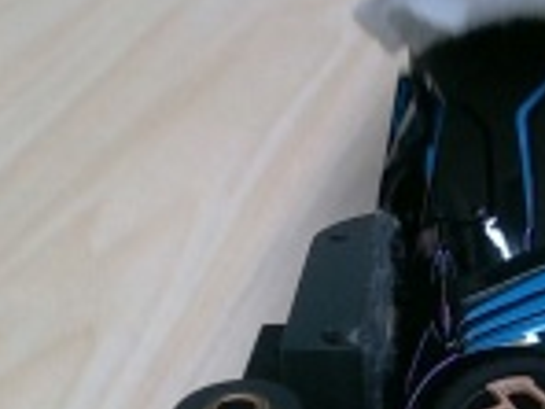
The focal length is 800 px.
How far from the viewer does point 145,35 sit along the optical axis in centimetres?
26.1

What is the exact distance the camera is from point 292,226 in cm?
19.7

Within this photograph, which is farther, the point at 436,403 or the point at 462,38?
the point at 462,38

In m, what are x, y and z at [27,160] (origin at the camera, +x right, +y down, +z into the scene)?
(-0.064, -0.012, 0.231)

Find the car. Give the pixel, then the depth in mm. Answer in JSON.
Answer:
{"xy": [498, 178], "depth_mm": 92}

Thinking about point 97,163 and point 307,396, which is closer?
point 307,396

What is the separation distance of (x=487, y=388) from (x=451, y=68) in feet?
0.14

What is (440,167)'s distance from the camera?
0.10 meters

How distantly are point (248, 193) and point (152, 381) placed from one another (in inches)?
2.16

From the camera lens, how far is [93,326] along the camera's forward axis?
18.9 cm

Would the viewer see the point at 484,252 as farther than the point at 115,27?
No

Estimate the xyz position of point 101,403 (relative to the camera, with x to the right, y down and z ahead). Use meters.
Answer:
(-0.035, 0.042, 0.175)

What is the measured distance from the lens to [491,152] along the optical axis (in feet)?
0.31

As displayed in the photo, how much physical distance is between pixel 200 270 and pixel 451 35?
0.351 ft

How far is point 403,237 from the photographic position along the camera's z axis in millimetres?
99

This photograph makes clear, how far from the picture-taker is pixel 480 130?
0.10 meters

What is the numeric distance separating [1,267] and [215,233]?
2.03 inches

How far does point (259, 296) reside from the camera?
0.18 metres
